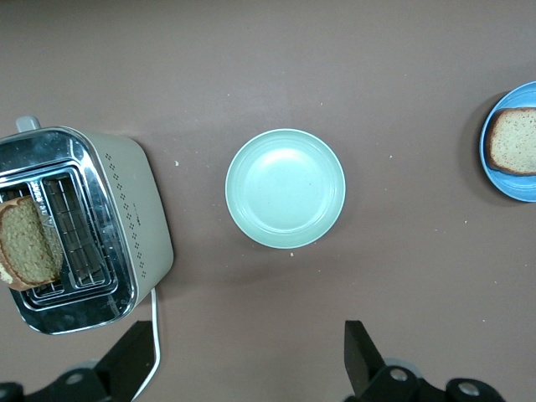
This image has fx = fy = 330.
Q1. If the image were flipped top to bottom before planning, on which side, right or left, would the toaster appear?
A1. left

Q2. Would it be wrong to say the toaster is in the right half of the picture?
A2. yes

